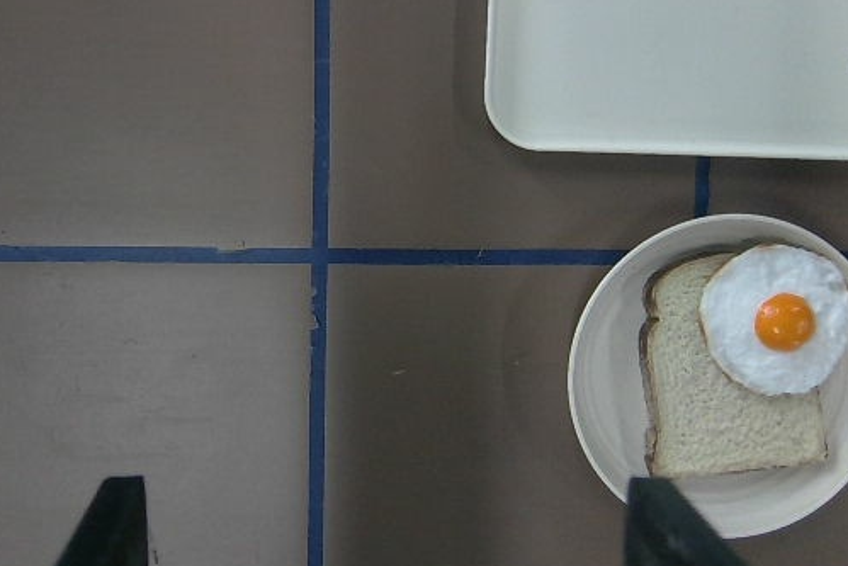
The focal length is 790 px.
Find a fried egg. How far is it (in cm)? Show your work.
Pixel: (777, 305)
Edges: (743, 384), (809, 252)
Apparent size = sqrt((809 - 743)^2 + (384 - 252)^2) = 148 px
True size: about 8.9 cm
Distance = focal length * true size / apparent size = 790 * 8.9 / 148 = 47.5 cm
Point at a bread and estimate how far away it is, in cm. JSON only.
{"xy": [712, 427], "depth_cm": 48.2}
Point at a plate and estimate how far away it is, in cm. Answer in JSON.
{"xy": [746, 503], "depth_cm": 49.0}
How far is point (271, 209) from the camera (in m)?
0.492
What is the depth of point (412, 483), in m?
0.502
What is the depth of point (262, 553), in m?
0.503
